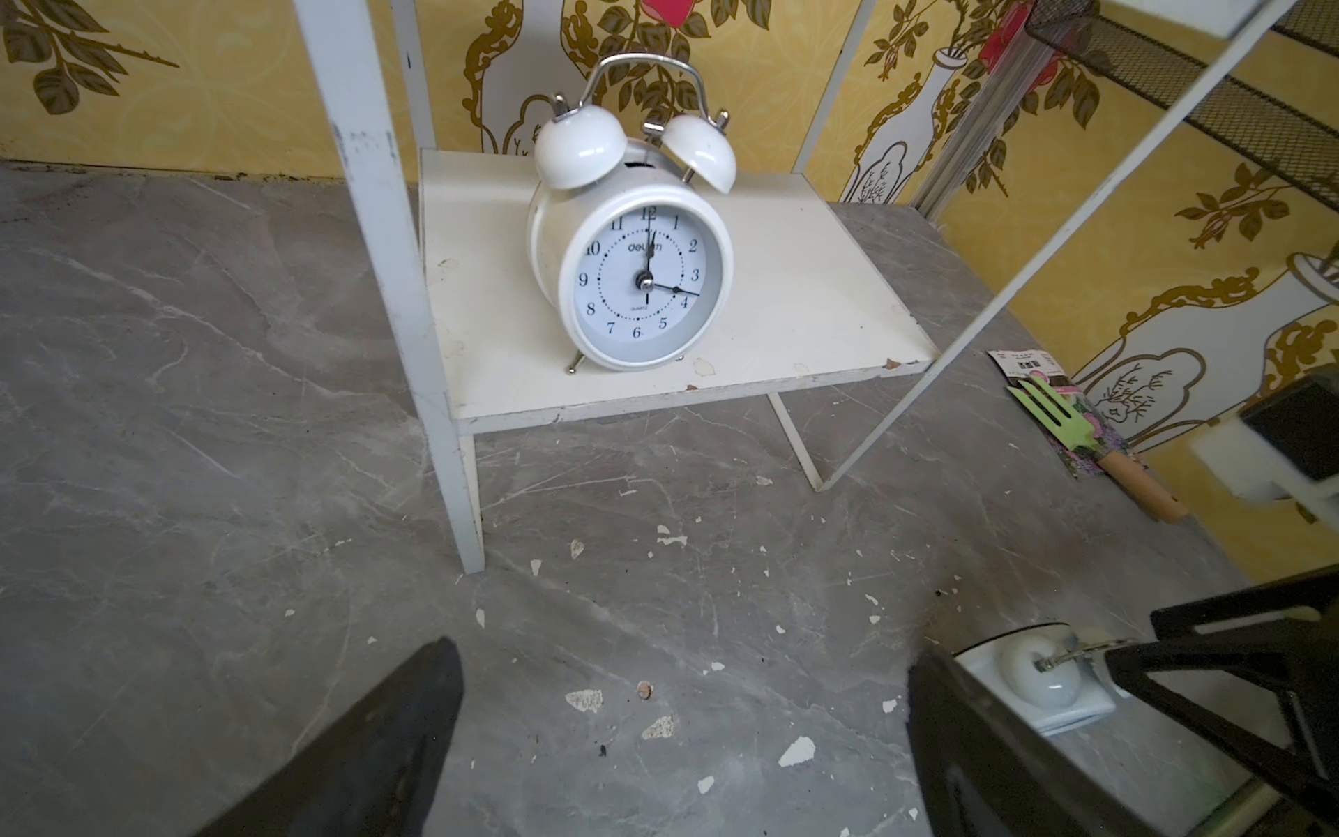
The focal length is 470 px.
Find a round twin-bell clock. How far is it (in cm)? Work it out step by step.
Pixel: (630, 239)
Opposite edges: (529, 209), (717, 213)
Span in the image = sqrt((717 - 529)**2 + (213 - 209)**2) = 188 px
True span ~ 7.5 cm
Distance from the camera = focal length * true span / span in the image = 470 * 7.5 / 188 = 18.8 cm
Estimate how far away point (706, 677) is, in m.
0.306
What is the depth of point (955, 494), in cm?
44.8
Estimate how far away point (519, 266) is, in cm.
25.0
